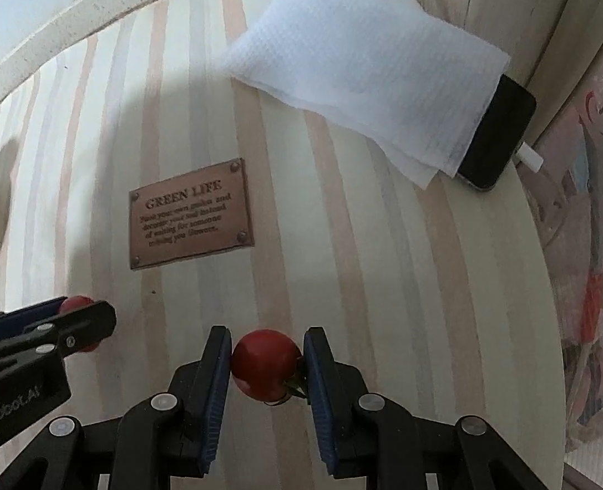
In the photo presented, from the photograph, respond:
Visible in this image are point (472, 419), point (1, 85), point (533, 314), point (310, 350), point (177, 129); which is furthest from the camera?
point (1, 85)

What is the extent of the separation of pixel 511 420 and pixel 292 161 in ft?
0.55

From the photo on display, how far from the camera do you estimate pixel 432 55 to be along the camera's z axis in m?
0.15

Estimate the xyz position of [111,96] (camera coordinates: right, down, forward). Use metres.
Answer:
(-0.140, -0.114, 0.212)

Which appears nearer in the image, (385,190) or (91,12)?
(385,190)

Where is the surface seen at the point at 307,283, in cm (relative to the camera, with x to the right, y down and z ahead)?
(0.3, 1.7, 15.4)

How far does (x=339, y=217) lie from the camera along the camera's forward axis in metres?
0.16

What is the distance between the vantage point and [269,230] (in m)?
0.16

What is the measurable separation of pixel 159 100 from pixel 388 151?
0.498 ft

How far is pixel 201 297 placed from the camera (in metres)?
0.16

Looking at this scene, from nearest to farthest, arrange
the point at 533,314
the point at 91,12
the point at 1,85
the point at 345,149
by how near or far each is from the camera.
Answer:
the point at 533,314
the point at 345,149
the point at 91,12
the point at 1,85

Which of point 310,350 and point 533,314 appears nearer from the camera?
point 310,350

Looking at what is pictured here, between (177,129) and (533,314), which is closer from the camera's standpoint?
(533,314)

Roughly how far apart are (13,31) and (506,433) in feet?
1.66

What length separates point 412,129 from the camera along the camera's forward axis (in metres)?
0.15

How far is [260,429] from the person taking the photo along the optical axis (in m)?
0.14

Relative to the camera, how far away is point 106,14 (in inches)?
9.26

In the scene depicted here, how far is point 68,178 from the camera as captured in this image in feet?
0.66

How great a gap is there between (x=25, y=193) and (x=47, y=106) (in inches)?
3.60

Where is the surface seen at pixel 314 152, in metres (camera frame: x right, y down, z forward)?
(0.007, -0.047, 0.168)

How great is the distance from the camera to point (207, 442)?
66mm

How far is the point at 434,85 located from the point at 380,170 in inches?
2.11
